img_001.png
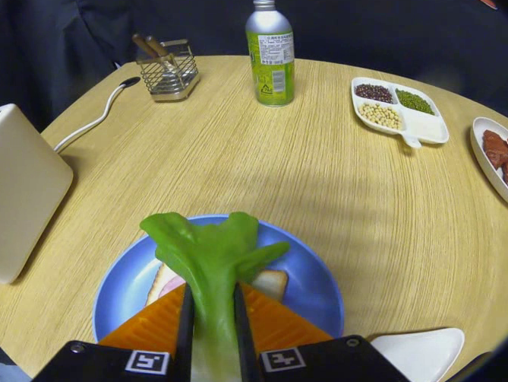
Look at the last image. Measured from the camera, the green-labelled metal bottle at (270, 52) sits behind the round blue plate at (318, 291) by one hundred one millimetres.
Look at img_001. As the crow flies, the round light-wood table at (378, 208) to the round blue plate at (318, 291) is one hundred twenty-six millimetres.
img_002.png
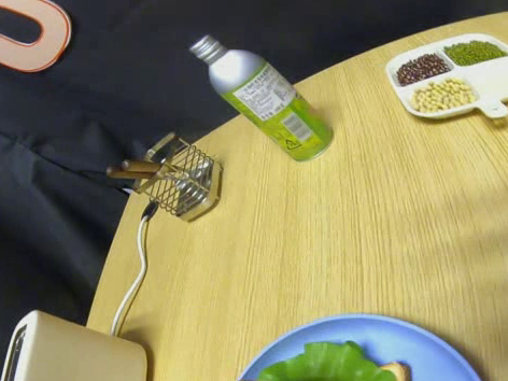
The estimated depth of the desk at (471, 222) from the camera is two hundred thirty millimetres.
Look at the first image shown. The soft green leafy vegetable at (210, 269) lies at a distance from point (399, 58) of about six hundred fifteen millimetres.
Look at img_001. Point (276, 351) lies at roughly sixty-nine millimetres from the camera.
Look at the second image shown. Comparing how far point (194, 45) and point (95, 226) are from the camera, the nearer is point (194, 45).
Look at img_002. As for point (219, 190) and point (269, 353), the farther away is point (219, 190).
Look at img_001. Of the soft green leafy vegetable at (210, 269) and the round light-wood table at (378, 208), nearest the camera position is the soft green leafy vegetable.
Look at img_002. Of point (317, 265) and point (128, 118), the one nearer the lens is point (317, 265).
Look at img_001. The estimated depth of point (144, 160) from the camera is three hundred nineteen millimetres.
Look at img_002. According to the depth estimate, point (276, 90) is three hundred fifty millimetres from the camera.
